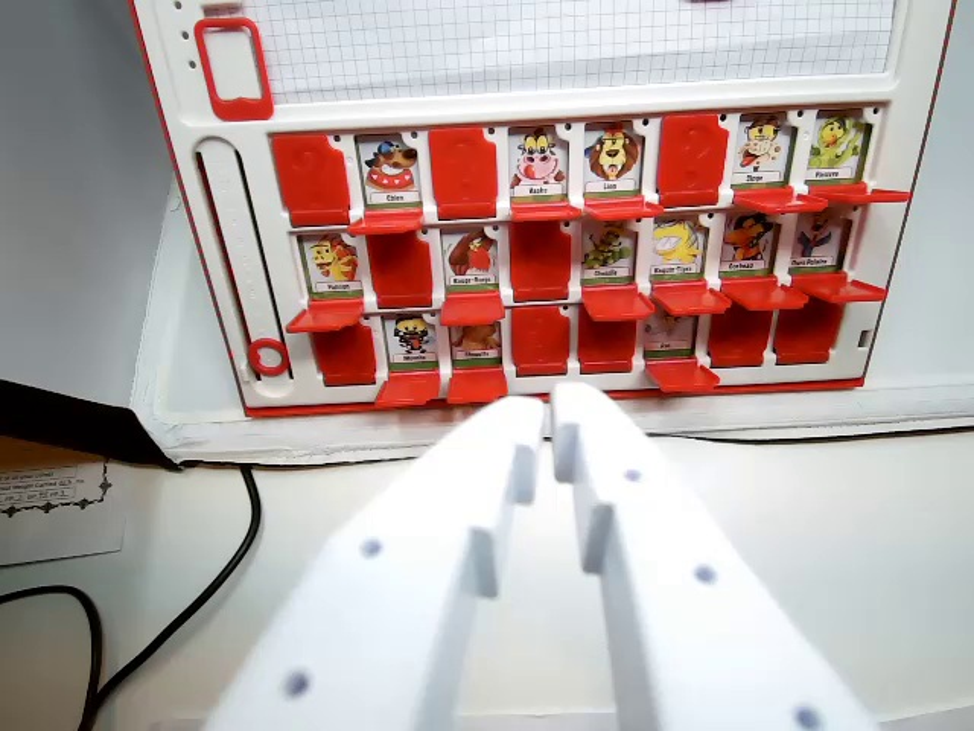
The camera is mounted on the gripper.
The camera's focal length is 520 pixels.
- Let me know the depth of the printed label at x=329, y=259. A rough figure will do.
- 0.25 m
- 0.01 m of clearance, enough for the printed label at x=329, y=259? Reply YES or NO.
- NO
